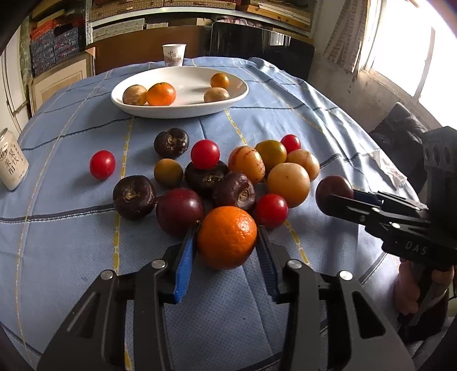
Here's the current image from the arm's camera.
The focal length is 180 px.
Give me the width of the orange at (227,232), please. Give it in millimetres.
About 37mm.
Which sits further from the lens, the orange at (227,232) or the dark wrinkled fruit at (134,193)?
The dark wrinkled fruit.
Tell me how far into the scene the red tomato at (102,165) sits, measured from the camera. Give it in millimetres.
About 151mm.
